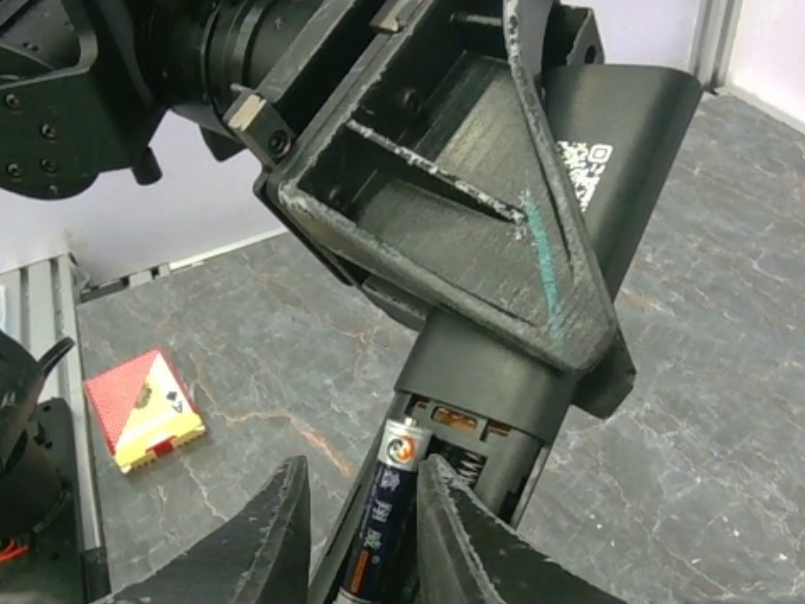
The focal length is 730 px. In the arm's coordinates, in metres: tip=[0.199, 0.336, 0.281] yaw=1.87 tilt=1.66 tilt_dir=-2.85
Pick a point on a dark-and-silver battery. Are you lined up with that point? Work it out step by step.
Dark-and-silver battery: at (388, 510)
Spot straight below the gripper: (367, 479)
Offset right in the picture: about 0.005 m
Offset up in the picture: about -0.006 m
Picture right, in the arm's axes = (cos(yaw), sin(yaw)) = (cos(1.87), sin(1.87)) = (-0.295, 0.956)
Picture up, in the arm's axes = (-sin(yaw), cos(yaw)) = (-0.956, -0.295)
Move = offset right * picture right + offset up * picture up = 0.005 * (-0.295, 0.956) + (-0.006) * (-0.956, -0.295) = (0.004, 0.007) m
Goal = tip + move = (0.199, 0.336) + (0.004, 0.007) = (0.203, 0.343) m
Length of the move = sqrt(0.004^2 + 0.007^2) = 0.008 m
Lined up (within 0.02 m)? 0.008 < 0.02, so yes
